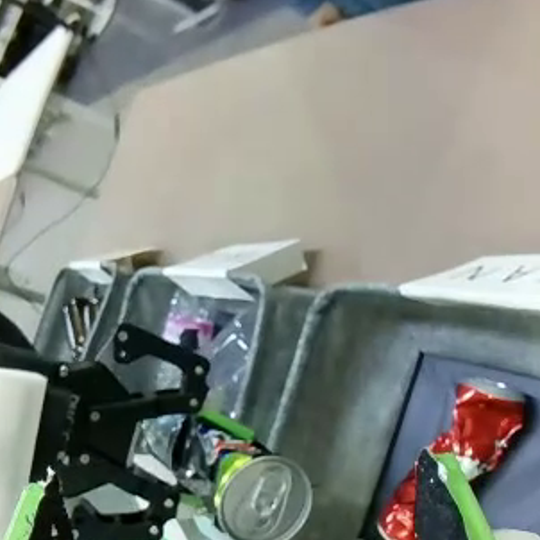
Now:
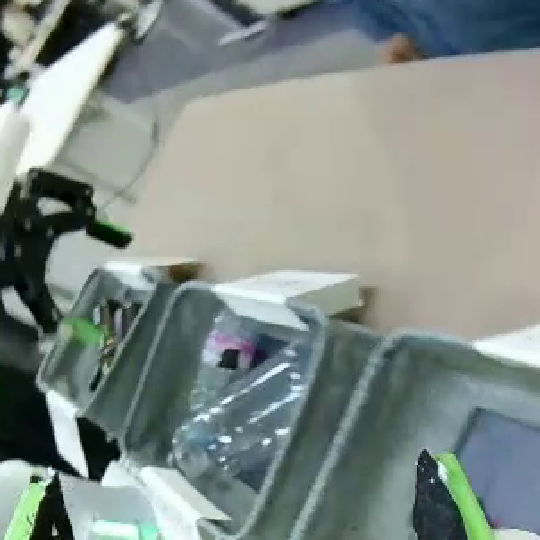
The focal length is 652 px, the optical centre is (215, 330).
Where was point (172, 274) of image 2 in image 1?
[134, 264]
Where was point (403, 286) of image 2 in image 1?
[344, 245]
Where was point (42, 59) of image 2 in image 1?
[1, 71]
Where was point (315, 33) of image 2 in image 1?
[264, 10]
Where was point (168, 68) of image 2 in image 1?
[127, 64]
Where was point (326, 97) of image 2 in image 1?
[259, 71]
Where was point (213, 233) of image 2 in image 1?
[168, 218]
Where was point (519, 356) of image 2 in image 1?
[442, 295]
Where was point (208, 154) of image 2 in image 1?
[157, 143]
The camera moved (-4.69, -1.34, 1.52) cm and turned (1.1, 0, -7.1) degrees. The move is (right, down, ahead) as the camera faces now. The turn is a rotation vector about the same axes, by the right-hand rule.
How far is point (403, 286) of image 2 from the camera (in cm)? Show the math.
Same point in image 1: (344, 245)
Lens distortion: too large to triangulate
Depth ≈ 62.2 cm
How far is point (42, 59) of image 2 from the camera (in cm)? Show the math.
Same point in image 1: (1, 71)
Lens distortion: too large to triangulate
Depth ≈ 488.6 cm
